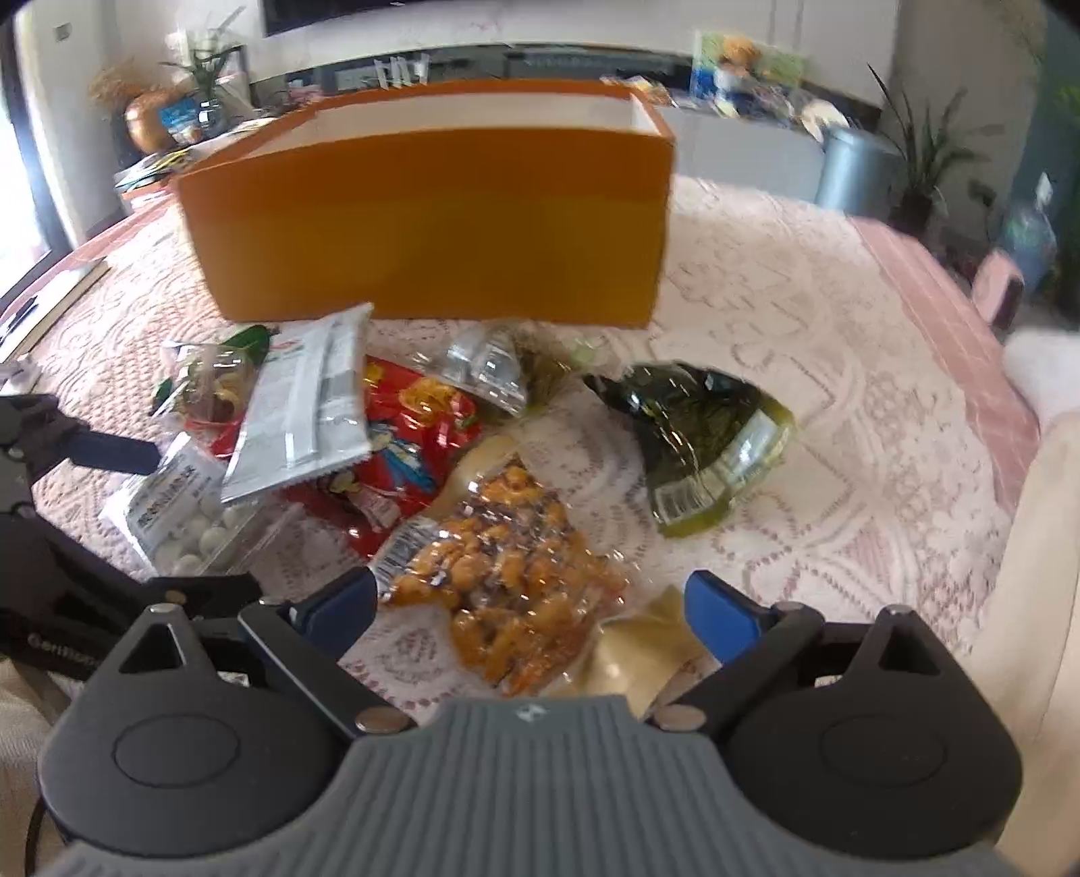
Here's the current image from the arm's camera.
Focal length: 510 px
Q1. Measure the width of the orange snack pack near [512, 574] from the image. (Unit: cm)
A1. Around 6.2 centimeters, I'd say.

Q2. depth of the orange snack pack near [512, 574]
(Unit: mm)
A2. 157 millimeters, roughly.

